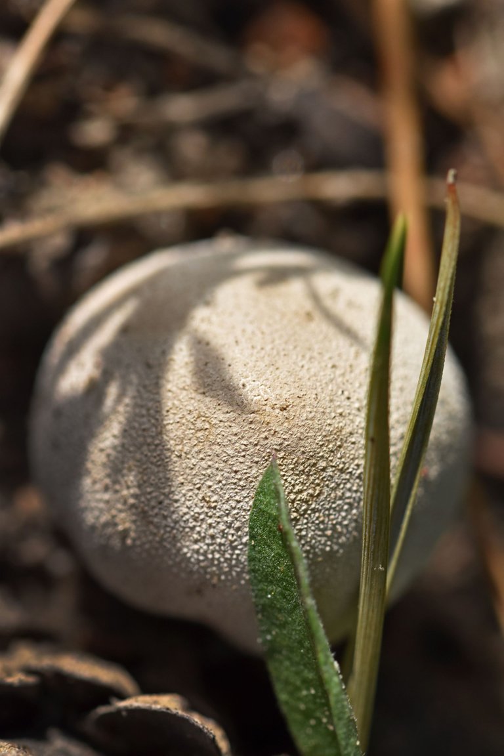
- Estimate the real-world distance between the puffball mushroom near [221, 419] and the green leaf near [375, 500].
- 1.1 cm
- Now find how far the point at [438, 338] is from the point at [105, 648].
A: 3.7 cm
B: 6.5 cm
- A: 3.7 cm
- Quick one: depth of the puffball mushroom?
A: 13.2 cm
B: 6.9 cm
C: 1.9 cm
D: 3.6 cm
- B: 6.9 cm
